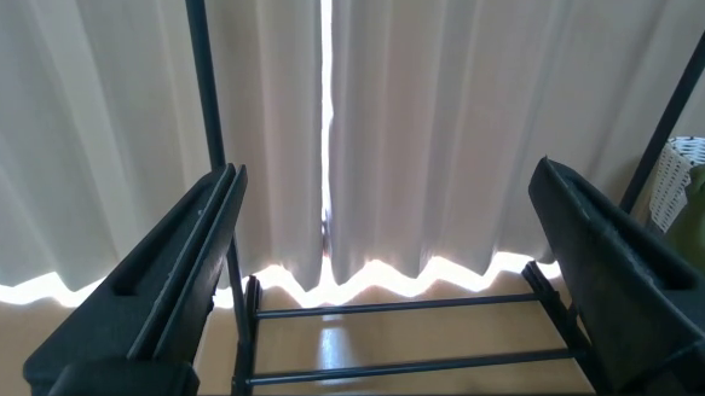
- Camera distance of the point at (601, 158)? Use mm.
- Maybe 892 mm.
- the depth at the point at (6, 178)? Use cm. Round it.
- 79 cm from the camera.
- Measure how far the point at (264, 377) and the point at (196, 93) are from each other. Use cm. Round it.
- Best guess: 58 cm.
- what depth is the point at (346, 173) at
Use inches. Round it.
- Roughly 33 in.
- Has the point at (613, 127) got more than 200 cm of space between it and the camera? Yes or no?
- No
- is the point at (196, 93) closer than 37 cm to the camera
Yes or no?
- No
